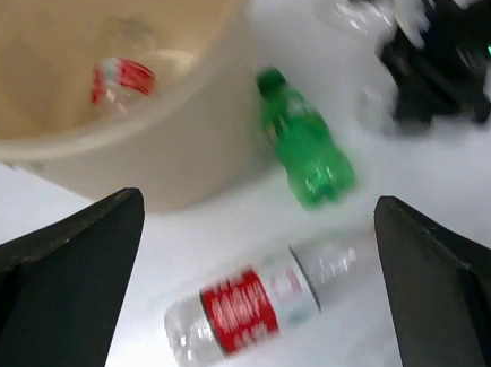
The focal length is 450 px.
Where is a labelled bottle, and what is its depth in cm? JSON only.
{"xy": [276, 294], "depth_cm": 36.9}
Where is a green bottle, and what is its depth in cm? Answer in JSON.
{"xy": [321, 175], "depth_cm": 41.0}
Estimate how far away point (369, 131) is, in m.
0.484
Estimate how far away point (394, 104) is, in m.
0.417
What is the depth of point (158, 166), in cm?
31.7
